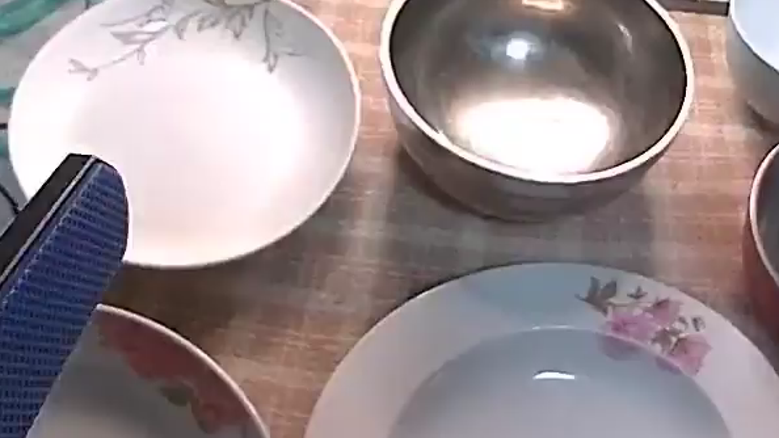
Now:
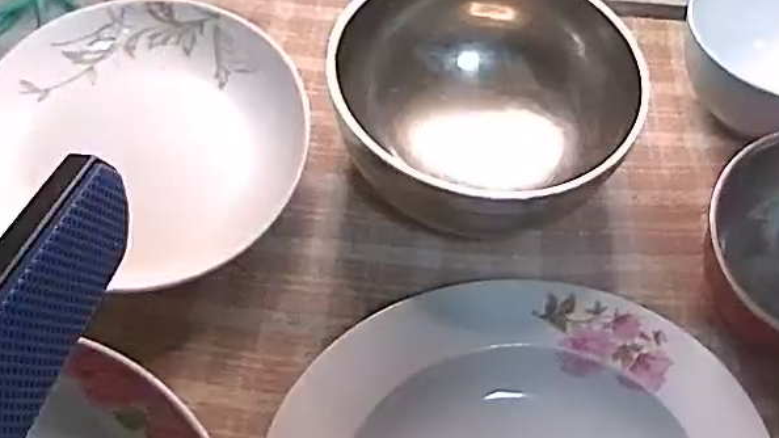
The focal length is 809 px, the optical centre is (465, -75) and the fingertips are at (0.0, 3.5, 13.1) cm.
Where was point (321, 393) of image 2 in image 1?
[366, 372]
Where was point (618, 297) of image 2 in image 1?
[658, 282]
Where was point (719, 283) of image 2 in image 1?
[757, 272]
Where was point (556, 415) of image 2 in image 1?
[597, 396]
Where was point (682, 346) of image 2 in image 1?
[720, 332]
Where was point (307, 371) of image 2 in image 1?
[352, 350]
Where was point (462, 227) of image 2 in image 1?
[507, 210]
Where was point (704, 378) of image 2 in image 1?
[741, 364]
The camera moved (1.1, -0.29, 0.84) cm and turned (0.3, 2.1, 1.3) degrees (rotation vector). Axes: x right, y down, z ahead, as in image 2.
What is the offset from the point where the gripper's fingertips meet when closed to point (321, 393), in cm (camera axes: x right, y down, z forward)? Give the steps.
In image 1: (366, 372)
Lens distortion: too large to triangulate
Depth by eye ≈ 27.3 cm
Right of the camera ≈ -5.6 cm
Down from the camera ≈ 18.2 cm
From the fingertips = (right, down, depth) − fingertips = (-5.6, 18.2, 27.3) − (0.0, 3.5, 13.1) = (-5.6, 14.7, 14.2) cm
If I closed now, would that point be between the fingertips? no
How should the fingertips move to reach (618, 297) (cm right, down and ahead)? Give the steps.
In image 1: (658, 282)
Lens distortion: too large to triangulate
Depth by eye ≈ 31.7 cm
Right of the camera ≈ 6.6 cm
Down from the camera ≈ 16.0 cm
From the fingertips = (right, down, depth) − fingertips = (6.6, 16.0, 31.7) − (0.0, 3.5, 13.1) = (6.6, 12.5, 18.6) cm
If I closed now, would that point be between the fingertips? no
